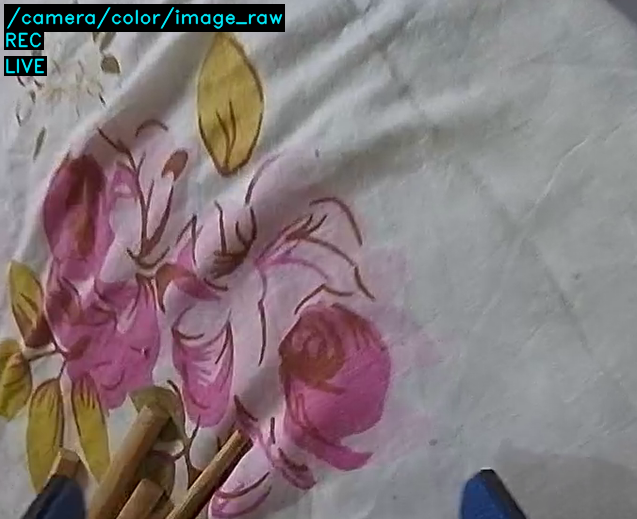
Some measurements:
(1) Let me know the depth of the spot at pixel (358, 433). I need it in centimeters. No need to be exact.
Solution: 14
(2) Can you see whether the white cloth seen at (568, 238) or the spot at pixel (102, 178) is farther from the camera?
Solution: spot at pixel (102, 178)
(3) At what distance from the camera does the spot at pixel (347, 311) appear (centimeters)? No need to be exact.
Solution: 15
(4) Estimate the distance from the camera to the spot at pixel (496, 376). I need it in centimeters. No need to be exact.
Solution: 13
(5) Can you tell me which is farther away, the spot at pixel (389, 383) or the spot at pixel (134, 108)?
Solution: spot at pixel (134, 108)
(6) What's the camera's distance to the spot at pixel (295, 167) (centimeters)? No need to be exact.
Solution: 16
